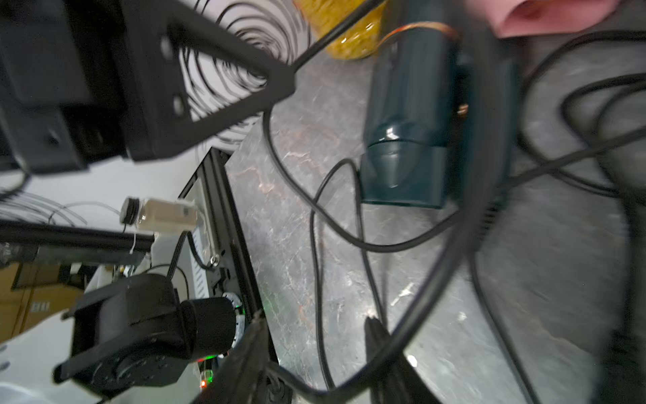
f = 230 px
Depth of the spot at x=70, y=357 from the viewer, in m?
approximately 0.163 meters
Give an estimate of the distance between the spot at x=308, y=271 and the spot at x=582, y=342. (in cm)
approximately 20.2 centimeters
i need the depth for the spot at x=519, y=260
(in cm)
approximately 14.9 centimeters
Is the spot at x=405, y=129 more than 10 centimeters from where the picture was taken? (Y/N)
Y
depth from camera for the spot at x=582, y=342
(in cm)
approximately 12.6 centimeters
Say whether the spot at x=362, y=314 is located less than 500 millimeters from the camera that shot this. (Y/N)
Y
